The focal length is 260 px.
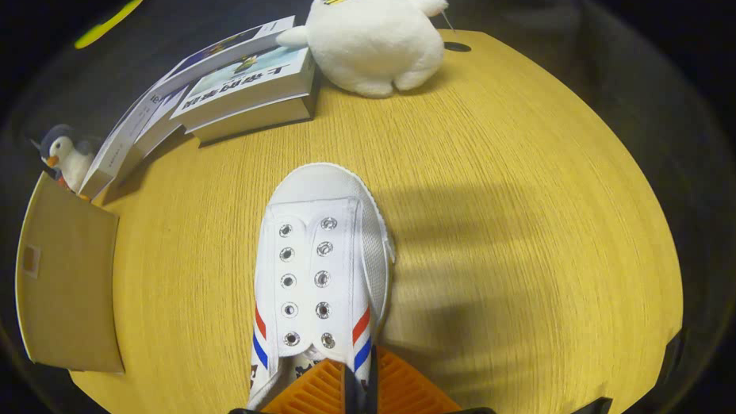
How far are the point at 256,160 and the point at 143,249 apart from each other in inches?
7.41

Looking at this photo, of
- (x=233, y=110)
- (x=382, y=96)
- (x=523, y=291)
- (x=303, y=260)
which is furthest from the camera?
(x=382, y=96)

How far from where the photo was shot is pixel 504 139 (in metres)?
0.24

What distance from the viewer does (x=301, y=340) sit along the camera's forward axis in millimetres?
114

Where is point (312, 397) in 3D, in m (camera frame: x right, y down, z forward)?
(-0.023, 0.087, 0.076)

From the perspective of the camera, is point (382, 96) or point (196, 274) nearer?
point (196, 274)

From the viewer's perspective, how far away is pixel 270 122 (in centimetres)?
27.2

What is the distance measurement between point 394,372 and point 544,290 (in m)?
0.14

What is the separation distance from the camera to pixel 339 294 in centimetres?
12.5

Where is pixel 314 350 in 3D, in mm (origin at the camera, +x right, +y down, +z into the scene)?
(-29, 86, 116)

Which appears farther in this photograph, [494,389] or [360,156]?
[360,156]

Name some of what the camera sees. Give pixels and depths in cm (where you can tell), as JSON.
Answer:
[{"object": "small penguin toy", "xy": [63, 157]}, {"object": "white plush duck", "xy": [374, 36]}, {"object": "white canvas shoe", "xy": [321, 270], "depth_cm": 13.3}, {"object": "wooden table", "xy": [521, 230], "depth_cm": 18.7}, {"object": "tan cardboard box", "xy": [65, 285]}]

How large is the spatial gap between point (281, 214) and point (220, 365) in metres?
0.16

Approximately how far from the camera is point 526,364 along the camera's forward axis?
0.431 ft

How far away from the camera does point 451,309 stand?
162 millimetres

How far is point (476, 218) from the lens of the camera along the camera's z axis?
0.20m

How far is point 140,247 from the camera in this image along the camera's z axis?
22.5 cm

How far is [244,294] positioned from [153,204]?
21.4cm
